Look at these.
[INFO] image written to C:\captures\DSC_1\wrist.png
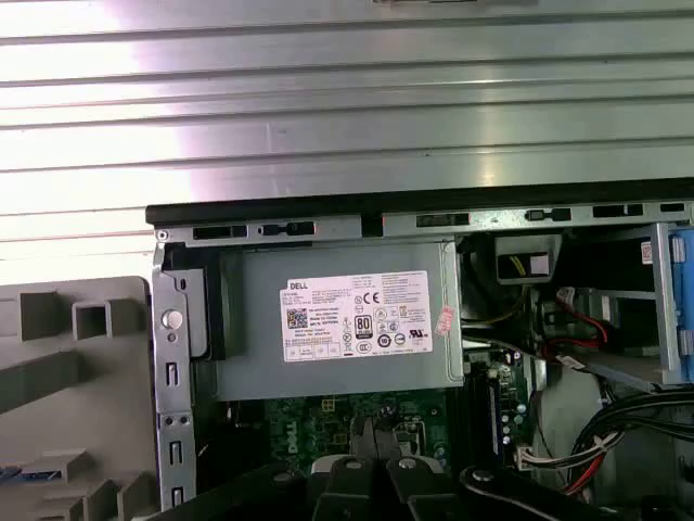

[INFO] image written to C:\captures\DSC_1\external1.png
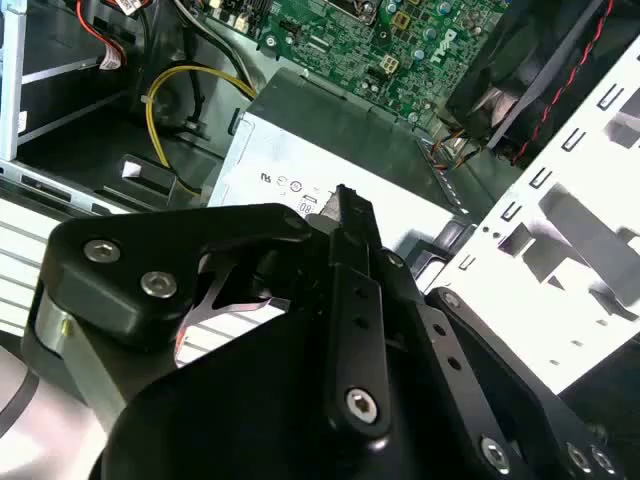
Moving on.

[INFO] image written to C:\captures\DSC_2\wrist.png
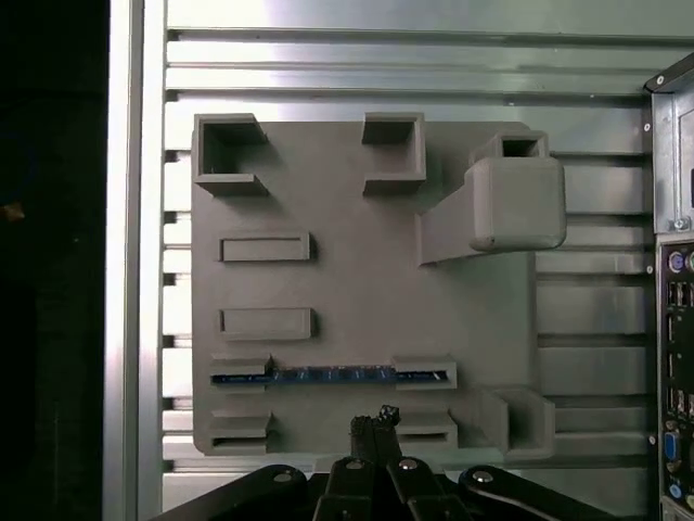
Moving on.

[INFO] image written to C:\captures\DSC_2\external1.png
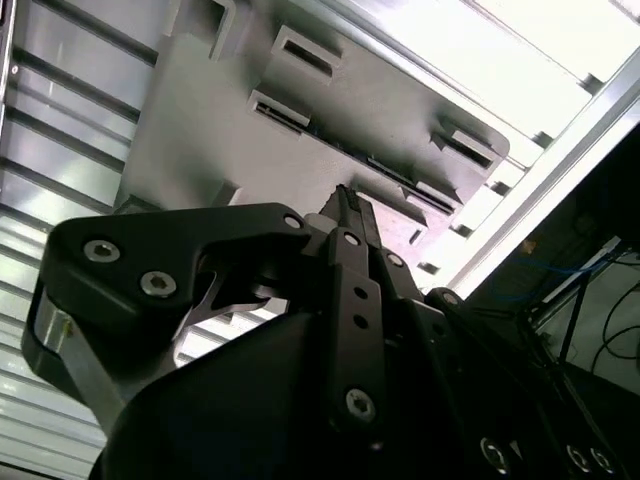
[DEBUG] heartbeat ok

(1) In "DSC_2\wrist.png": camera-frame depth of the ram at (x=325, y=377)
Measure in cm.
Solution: Maybe 24.9 cm.
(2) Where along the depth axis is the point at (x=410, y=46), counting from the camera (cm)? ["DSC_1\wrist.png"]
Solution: 38.9 cm.
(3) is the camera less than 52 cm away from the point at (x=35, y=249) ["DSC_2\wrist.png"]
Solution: No.
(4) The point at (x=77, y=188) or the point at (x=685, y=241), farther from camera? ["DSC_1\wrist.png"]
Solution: The point at (x=77, y=188) is more distant.
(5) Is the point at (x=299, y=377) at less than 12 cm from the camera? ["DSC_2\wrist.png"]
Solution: No.
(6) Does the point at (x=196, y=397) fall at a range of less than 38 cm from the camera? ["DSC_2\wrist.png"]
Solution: Yes.
